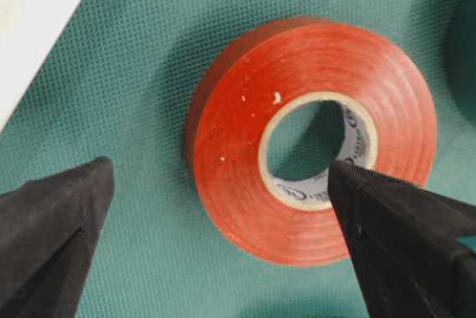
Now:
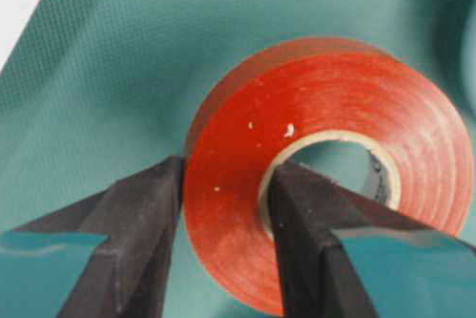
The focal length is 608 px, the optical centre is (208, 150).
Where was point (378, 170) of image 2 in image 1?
moved
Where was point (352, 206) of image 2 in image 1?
on the gripper
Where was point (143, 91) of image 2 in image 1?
[166, 91]
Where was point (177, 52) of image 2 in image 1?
[200, 54]
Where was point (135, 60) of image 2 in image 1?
[160, 61]
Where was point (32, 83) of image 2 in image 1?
[59, 81]
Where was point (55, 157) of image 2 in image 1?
[78, 155]
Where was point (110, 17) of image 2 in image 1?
[137, 19]
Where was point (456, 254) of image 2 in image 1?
on the gripper
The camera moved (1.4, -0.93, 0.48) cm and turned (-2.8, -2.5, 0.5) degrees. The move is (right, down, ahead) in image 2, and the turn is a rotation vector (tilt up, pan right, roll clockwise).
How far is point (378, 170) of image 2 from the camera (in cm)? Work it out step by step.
In image 1: it moved, so can't triangulate
Depth by eye ≈ 13.5 cm
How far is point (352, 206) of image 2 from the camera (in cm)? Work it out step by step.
In image 1: it moves with the camera, so can't triangulate
Depth by eye ≈ 9.1 cm
